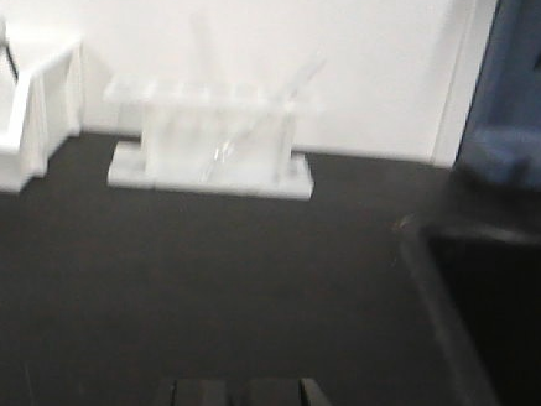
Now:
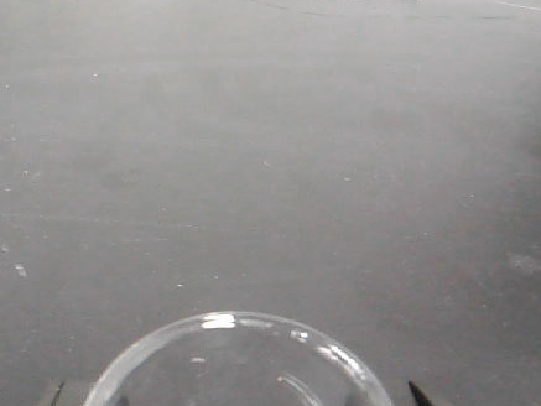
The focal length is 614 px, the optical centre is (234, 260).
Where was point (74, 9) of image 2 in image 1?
[84, 212]
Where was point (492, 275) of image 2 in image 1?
[333, 384]
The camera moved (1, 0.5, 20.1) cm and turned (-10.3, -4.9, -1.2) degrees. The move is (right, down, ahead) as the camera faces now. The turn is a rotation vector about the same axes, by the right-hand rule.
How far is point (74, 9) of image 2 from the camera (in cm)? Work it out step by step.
Match in image 1: (84, 212)
Lens distortion: small
Without the rotation = (84, 212) rotated by (10.3, 4.9, 1.2) degrees = (137, 97)
Shift in y = 97 − 9 = 88 px
Pixels from centre = 97 − 260 = -163 px
Depth = (focal length × move down − pixels from centre × move ahead) / shift = (614 × 0.5 − (-163) × 20.1) / 88 = (307 − (-3276.3)) / 88 = 3583.3 / 88 = 40.7 cm
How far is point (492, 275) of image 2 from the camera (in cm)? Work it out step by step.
Match in image 1: (333, 384)
Lens distortion: small
Without the rotation = (333, 384) rotated by (10.3, 4.9, 1.2) degrees = (384, 276)
Shift in x = 384 − 492 = -108 px
Pixels from centre = 384 − 234 = 150 px
Depth = (focal length × move right − pixels from centre × move ahead) / shift = (614 × 1 − 150 × 20.1) / (-108) = (614 − 3015) / (-108) = -2401 / (-108) = 22.2 cm
